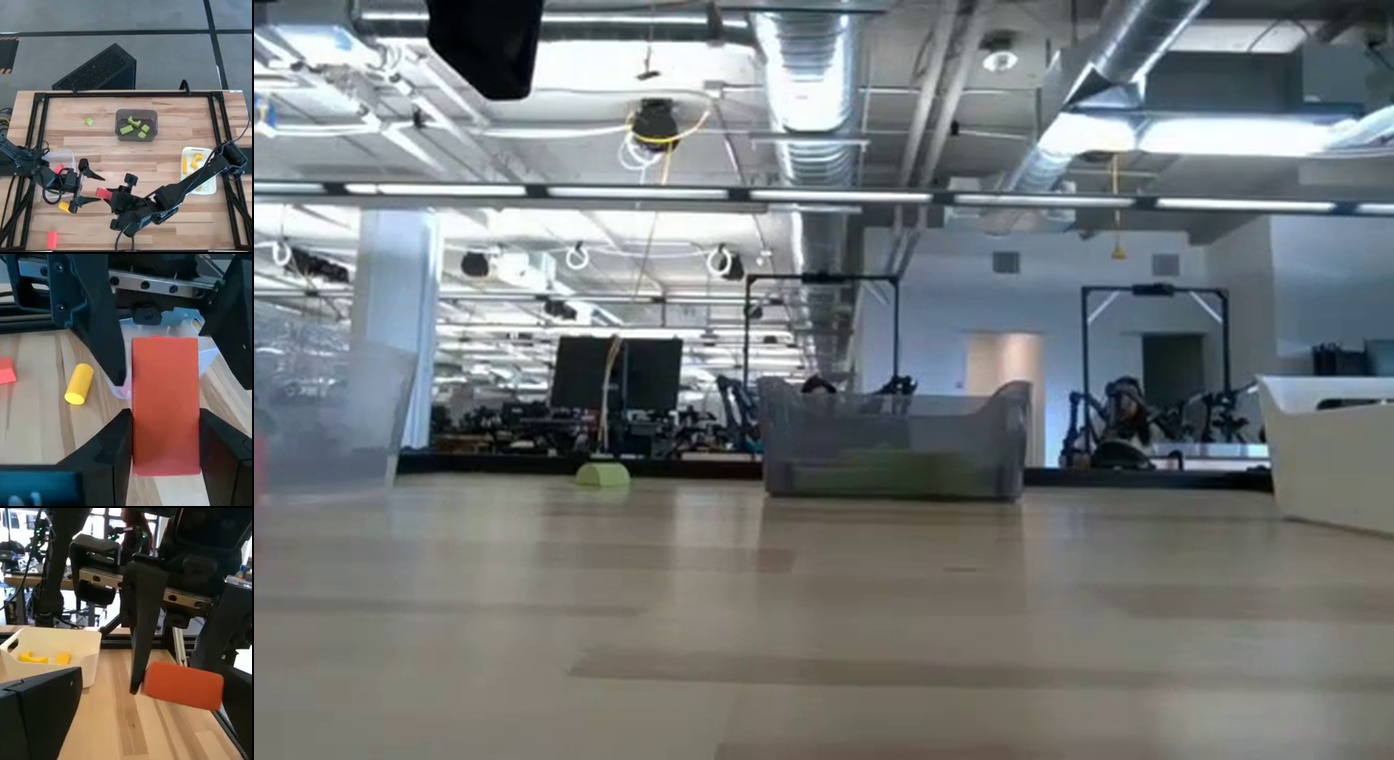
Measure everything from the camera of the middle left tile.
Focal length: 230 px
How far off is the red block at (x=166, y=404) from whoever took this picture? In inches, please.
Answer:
Around 3.9 inches
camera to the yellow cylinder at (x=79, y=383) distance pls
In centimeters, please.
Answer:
Around 34.6 centimeters
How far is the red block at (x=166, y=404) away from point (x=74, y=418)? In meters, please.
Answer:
Around 0.259 meters
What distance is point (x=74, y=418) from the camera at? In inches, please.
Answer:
Around 13.2 inches
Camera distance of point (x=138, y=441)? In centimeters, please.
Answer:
Around 9.7 centimeters
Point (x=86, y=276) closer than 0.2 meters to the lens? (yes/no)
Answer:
Yes
